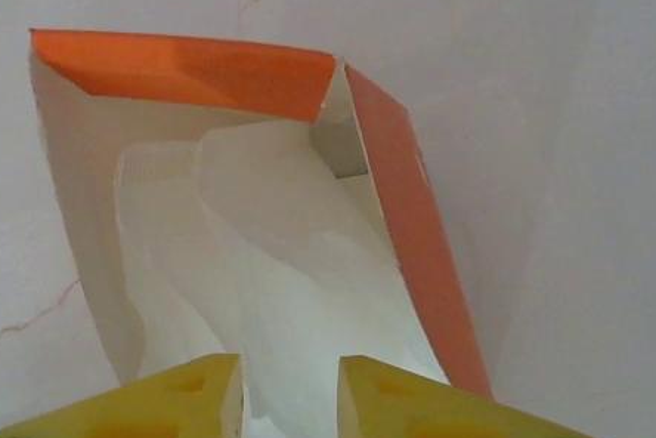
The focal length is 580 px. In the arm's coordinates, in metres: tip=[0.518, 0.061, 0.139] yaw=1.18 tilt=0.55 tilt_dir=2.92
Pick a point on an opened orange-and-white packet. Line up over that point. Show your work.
Opened orange-and-white packet: pixel (183, 71)
Going straight down, the gripper lands at: (321, 292)
Error right in the picture ≈ -0.016 m
Error up in the picture ≈ 0.049 m
Picture right, in the arm's axes = (cos(yaw), sin(yaw)) = (cos(1.18), sin(1.18)) = (0.381, 0.925)
Picture up, in the arm's axes = (-sin(yaw), cos(yaw)) = (-0.925, 0.381)
Move = error right × picture right + error up × picture up = -0.016 × (0.381, 0.925) + 0.049 × (-0.925, 0.381) = (-0.051, 0.004) m
New position = tip + move = (0.518, 0.061) + (-0.051, 0.004) = (0.467, 0.065) m
Distance to move = √((-0.051)² + 0.004²) = 0.051 m
Lined up before moving (within 0.02 m)? 0.051 ≥ 0.02, so no
